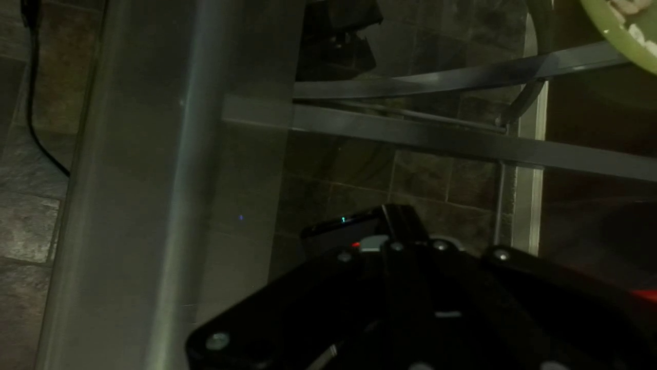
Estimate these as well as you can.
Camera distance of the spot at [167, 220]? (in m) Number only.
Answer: 0.201
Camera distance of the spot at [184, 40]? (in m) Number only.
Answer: 0.205
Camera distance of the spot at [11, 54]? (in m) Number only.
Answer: 0.902
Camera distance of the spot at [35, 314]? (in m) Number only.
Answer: 0.878
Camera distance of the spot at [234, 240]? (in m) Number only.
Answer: 0.207
